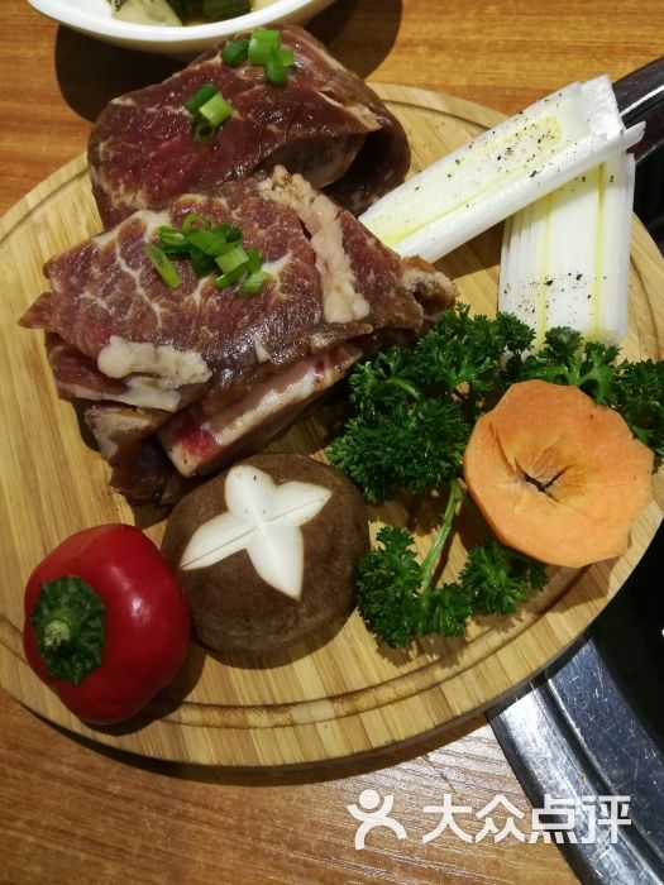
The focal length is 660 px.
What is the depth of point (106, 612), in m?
0.148
